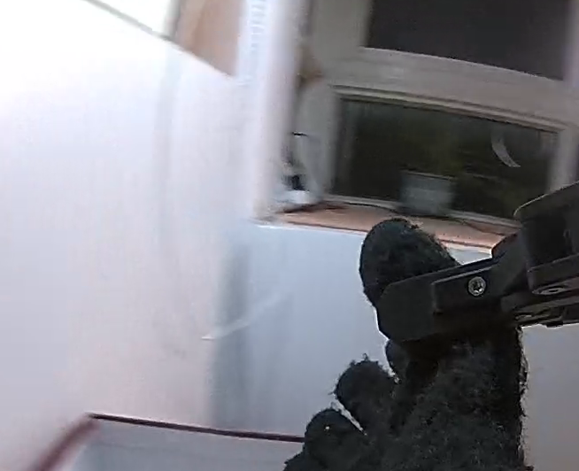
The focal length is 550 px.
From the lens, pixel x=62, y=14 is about 30.7 cm away.
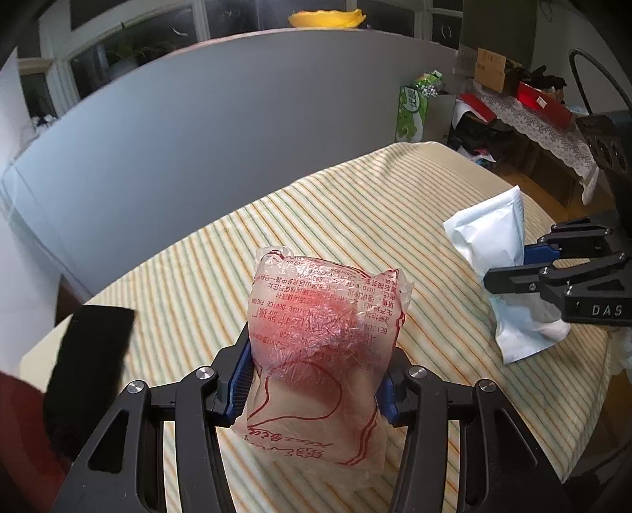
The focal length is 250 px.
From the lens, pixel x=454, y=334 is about 15.0 cm away.
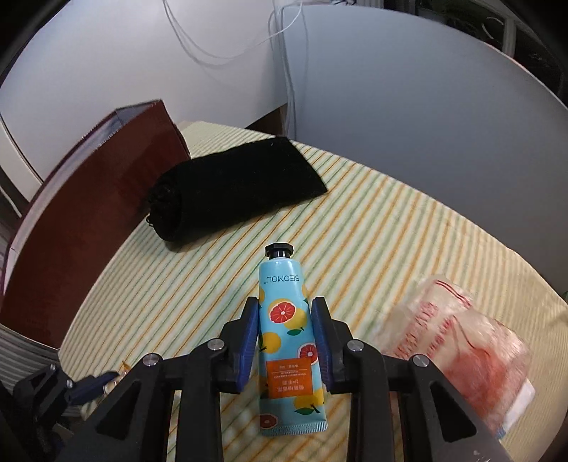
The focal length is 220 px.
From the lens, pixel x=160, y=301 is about 16.2 cm away.
